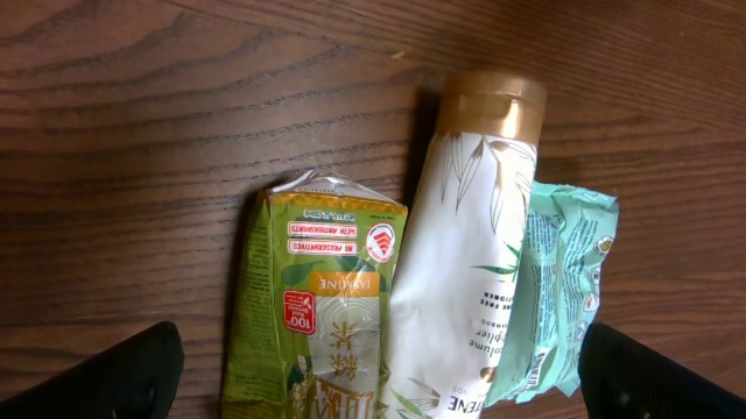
Query: Does reaching the green packet at (574,213) mean moving the hand left or right?
Result: The answer is right.
Query: How much reach is still needed along the approach axis to get level with the green packet at (574,213)?
Result: About 0.113 meters.
